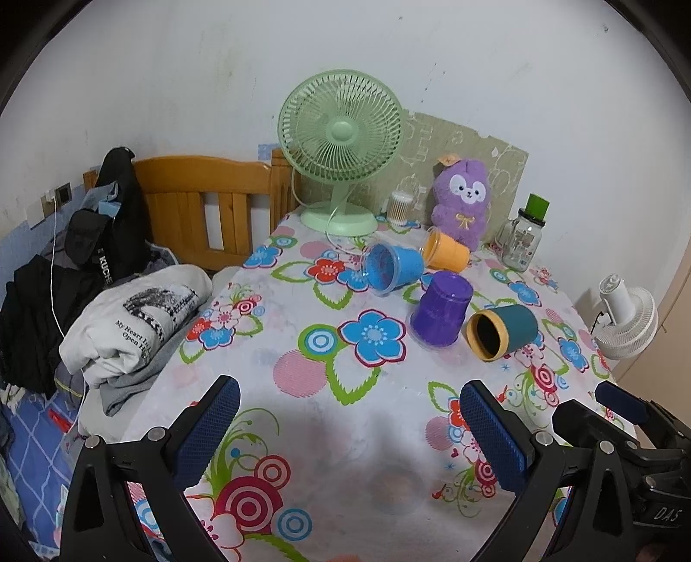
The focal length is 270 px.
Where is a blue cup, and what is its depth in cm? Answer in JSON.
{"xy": [401, 268], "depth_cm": 36.1}
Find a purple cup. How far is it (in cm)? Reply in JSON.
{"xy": [437, 319], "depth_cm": 29.3}
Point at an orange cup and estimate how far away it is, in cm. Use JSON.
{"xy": [440, 250], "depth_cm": 43.6}
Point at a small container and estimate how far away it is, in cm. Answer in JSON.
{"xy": [519, 238], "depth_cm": 50.1}
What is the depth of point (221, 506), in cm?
14.5
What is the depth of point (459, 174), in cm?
51.7
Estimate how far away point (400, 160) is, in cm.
57.1
